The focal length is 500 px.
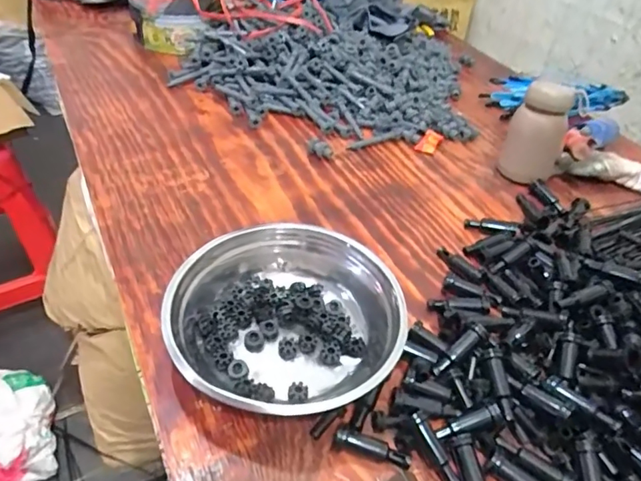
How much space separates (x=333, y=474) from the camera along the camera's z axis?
421 mm

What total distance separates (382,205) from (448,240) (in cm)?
10.5

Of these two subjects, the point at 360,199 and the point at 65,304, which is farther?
the point at 65,304

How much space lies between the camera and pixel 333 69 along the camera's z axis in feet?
3.029

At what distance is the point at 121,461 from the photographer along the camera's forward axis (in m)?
1.131

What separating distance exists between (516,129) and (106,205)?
0.594m

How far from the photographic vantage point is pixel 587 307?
53.2 centimetres

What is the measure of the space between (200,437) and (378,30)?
886mm

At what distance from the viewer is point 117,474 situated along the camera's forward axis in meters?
1.125

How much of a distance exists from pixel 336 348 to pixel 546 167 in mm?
487

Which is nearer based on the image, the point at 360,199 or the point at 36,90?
the point at 360,199

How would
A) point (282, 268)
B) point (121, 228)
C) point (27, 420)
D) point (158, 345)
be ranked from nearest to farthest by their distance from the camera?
point (158, 345) → point (282, 268) → point (121, 228) → point (27, 420)

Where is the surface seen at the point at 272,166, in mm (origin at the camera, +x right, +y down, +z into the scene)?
(-71, -111, 753)

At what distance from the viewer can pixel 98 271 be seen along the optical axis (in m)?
0.939

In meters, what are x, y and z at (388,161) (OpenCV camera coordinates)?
(0.109, -0.126, 0.802)

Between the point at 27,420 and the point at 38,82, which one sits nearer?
the point at 27,420

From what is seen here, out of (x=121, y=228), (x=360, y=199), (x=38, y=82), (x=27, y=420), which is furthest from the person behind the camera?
(x=38, y=82)

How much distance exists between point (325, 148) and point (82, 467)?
3.028ft

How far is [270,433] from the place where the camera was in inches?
17.51

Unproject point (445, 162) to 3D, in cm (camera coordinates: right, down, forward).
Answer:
(20.3, -12.6, 81.2)

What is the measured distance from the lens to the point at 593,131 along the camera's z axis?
2.863ft

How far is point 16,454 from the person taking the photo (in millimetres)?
1049

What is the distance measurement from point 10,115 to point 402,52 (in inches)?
33.36
